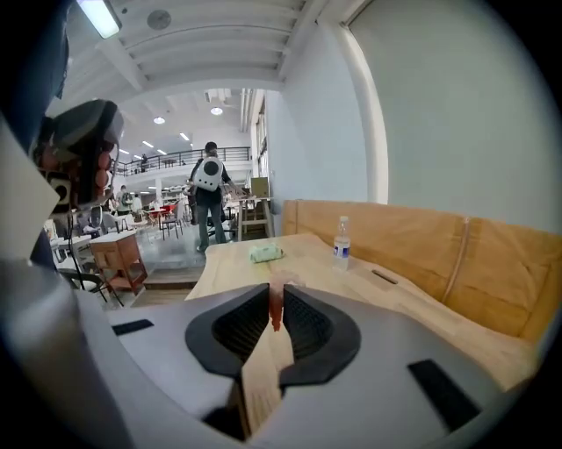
<question>what's the real distance point 304,168 to the packet at 265,253
Report lengths in cm.</question>
<answer>98.3 cm</answer>
<question>what's the real distance point 350,125 to point 393,214
Report lengths in cm.</question>
<answer>56.1 cm</answer>
<question>what's the real distance point 359,140 to point 173,274
Report lengths in cm.</question>
<answer>232.6 cm</answer>
